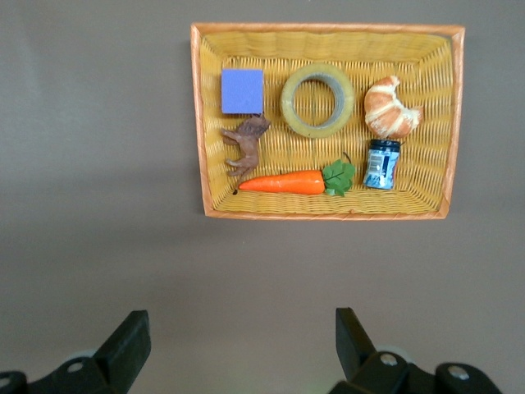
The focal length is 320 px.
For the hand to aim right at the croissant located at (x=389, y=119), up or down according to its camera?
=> Up
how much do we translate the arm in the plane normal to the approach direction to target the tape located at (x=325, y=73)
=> Right 10.4 cm and up 20.7 cm
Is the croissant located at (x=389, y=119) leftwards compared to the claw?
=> No
